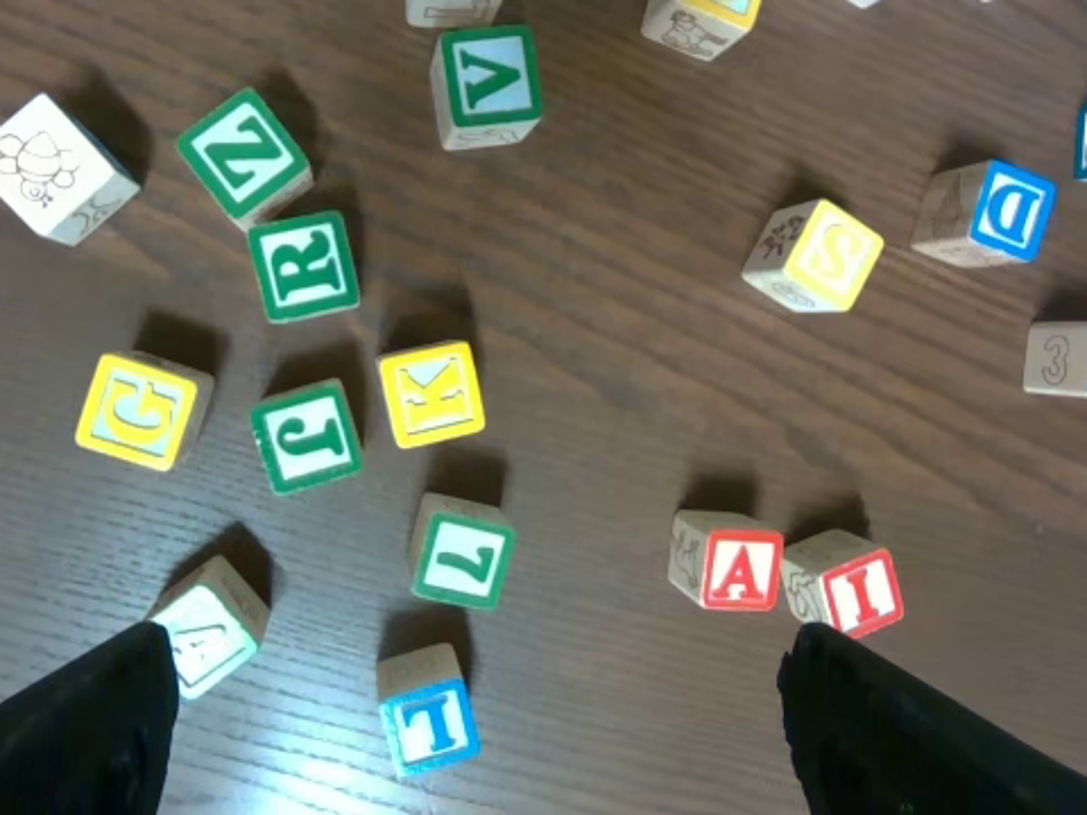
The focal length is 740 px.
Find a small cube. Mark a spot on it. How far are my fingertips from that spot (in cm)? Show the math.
Where the fingertips would meet: at (467, 668), depth ≈ 9.5 cm
Small cube: at (426, 709), depth ≈ 24.8 cm
Forward = object depth − fingertip depth = 24.8 − 9.5 = 15.3 cm
Right of the fingertips ≈ -1.5 cm
Down from the fingertips ≈ 6.8 cm
Distance = √(forward² + right² + down²) = √(15.3² + (-1.5)² + 6.8²) = 16.8 cm
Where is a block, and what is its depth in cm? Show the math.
Pixel: (44, 161)
Edge pixels: (14, 211), (89, 135)
Apparent size = √((89 − 14)² + (211 − 135)²) = 107 px
Real size ≈ 3.1 cm
Distance from the camera = focal length × real size ÷ apparent size = 740 × 3.1 ÷ 107 = 21.4 cm
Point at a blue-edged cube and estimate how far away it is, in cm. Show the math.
Pixel: (990, 202)
Edge pixels: (968, 264), (1002, 161)
Apparent size = √((1002 − 968)² + (264 − 161)²) = 108 px
Real size ≈ 3.8 cm
Distance from the camera = focal length × real size ÷ apparent size = 740 × 3.8 ÷ 108 = 26.0 cm
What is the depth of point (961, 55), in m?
0.286
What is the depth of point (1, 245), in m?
0.241
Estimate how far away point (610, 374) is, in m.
0.278
